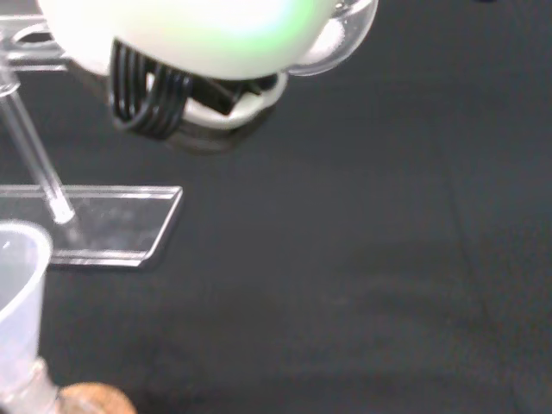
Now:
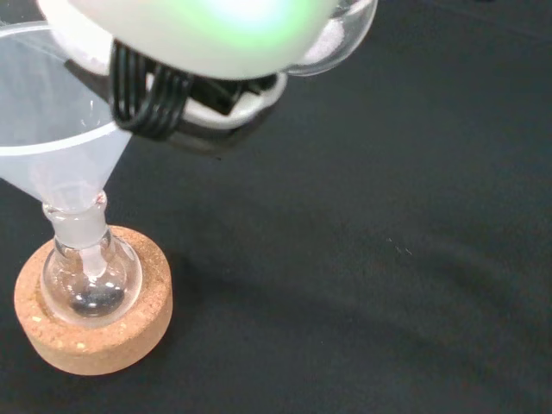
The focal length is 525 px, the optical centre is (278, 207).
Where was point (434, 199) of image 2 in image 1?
[351, 247]
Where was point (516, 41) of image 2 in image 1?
[374, 91]
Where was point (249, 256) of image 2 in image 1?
[206, 364]
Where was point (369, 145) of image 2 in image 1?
[281, 223]
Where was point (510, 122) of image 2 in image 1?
[392, 158]
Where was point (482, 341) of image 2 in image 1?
[434, 354]
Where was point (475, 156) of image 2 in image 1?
[373, 197]
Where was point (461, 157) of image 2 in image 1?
[361, 203]
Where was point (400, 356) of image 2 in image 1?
[368, 398]
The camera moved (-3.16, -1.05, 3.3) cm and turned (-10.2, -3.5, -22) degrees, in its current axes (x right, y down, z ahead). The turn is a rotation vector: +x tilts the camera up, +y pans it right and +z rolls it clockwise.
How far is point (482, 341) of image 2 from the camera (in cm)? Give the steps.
Same point in image 1: (434, 354)
Lens distortion: small
With the camera's turn undone = (434, 354) rotated by (10.2, 3.5, 22) degrees = (414, 313)
Disparity in x = 414 − 482 = -68 px
Pixels from centre = 414 − 278 = 136 px
Depth = (focal length × move right − pixels from centre × move ahead) ÷ disparity = (525 × (-3.16) − 136 × 3.3) ÷ (-68) = (-1659 − 448.8) ÷ (-68) = -2107.8 ÷ (-68) = 31.0 cm
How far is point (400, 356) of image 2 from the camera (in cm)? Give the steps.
Same point in image 1: (368, 398)
Lens distortion: small
With the camera's turn undone = (368, 398) rotated by (10.2, 3.5, 22) degrees = (337, 325)
Disparity in x = 337 − 400 = -63 px
Pixels from centre = 337 − 278 = 59 px
Depth = (focal length × move right − pixels from centre × move ahead) ÷ disparity = (525 × (-3.16) − 59 × 3.3) ÷ (-63) = (-1659 − 194.7) ÷ (-63) = -1853.7 ÷ (-63) = 29.4 cm
